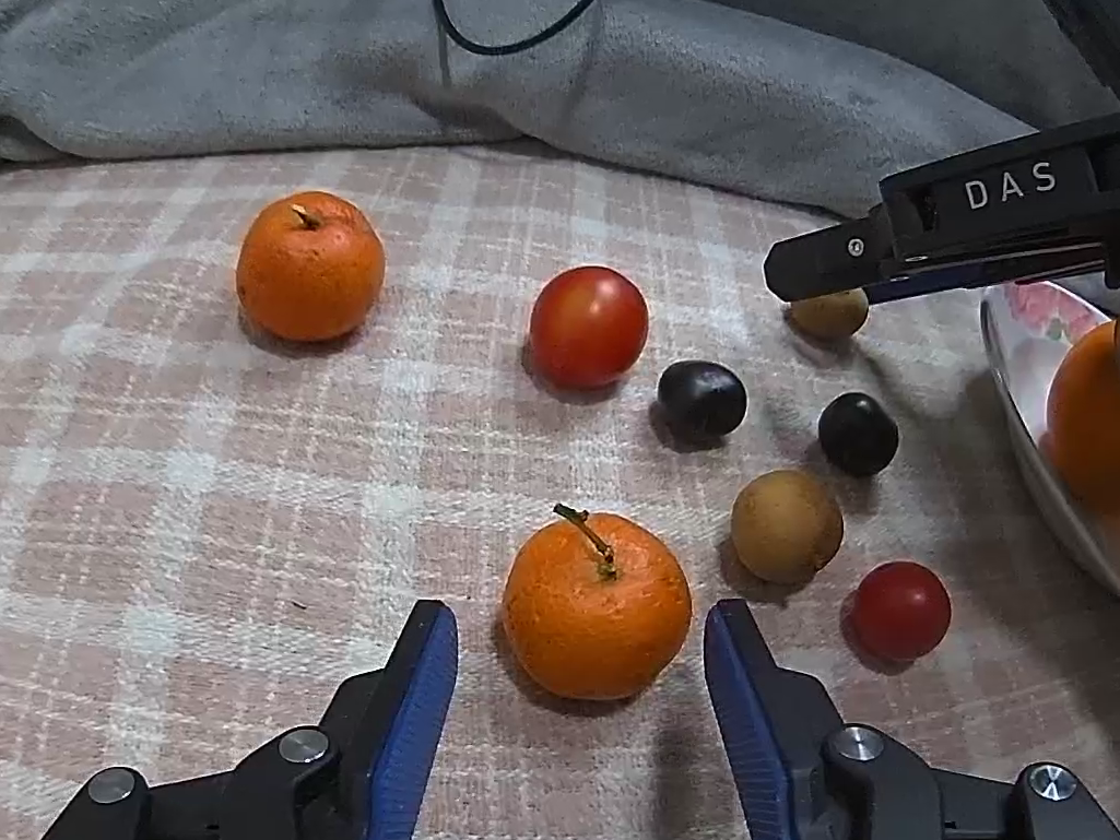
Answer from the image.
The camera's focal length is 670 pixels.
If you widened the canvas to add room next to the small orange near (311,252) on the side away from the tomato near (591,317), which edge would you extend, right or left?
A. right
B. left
B. left
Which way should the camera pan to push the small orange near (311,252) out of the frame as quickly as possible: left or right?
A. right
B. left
A. right
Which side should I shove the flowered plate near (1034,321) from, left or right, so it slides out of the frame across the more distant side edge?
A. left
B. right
B. right
